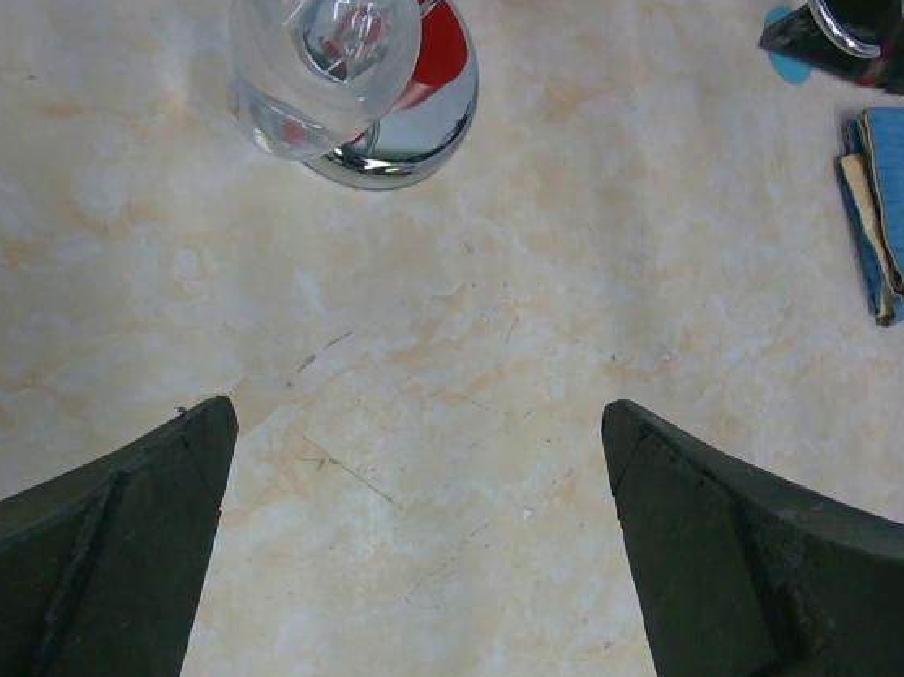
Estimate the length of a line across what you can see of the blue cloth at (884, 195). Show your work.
Physical span: about 21.0 cm
Edge pixels: (884, 109), (884, 323)
Span in the image = 323 - 109 = 214 px
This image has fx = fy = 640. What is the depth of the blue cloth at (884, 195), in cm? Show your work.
Depth = focal length * physical span / span in the image = 640 * 21.0 / 214 = 62.8 cm
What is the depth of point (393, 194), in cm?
38.5
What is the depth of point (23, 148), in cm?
29.4
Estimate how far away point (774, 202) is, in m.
0.564
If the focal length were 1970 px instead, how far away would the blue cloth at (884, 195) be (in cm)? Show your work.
Depth = focal length * physical span / span in the image = 1970 * 21.0 / 214 = 193.3 cm
